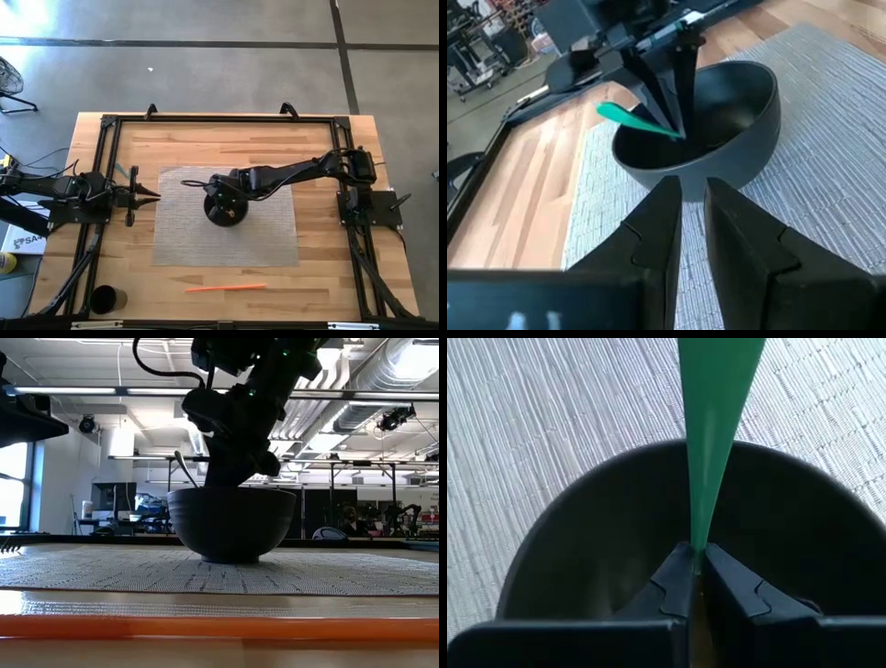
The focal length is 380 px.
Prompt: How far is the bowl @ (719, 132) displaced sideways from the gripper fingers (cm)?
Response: right: 4.6 cm

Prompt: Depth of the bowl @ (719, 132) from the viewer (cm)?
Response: roughly 38.6 cm

